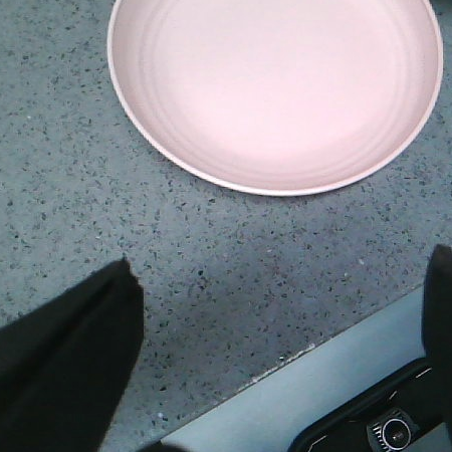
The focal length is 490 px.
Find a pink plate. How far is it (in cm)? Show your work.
Pixel: (277, 82)
Opposite edges: (114, 83), (439, 83)
Apparent size = 439 - 114 = 325 px
Real size ≈ 18.7 cm
Distance = focal length × real size / apparent size = 490 × 18.7 / 325 = 28.2 cm
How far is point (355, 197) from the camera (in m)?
0.29
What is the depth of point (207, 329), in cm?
26.0
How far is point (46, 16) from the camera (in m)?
0.32
